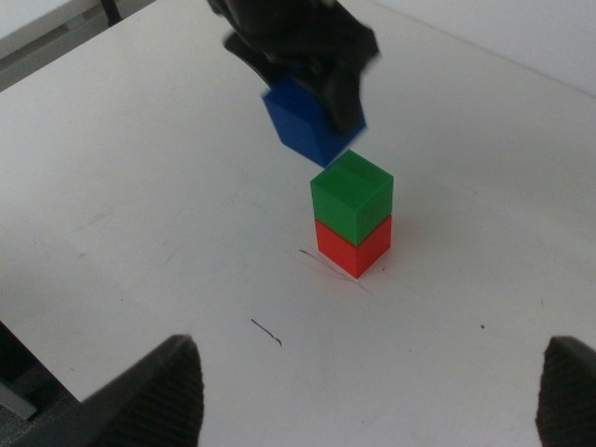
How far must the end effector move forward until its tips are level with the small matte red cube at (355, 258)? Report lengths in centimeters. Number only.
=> 35.7
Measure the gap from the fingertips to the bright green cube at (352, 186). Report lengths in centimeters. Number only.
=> 33.8
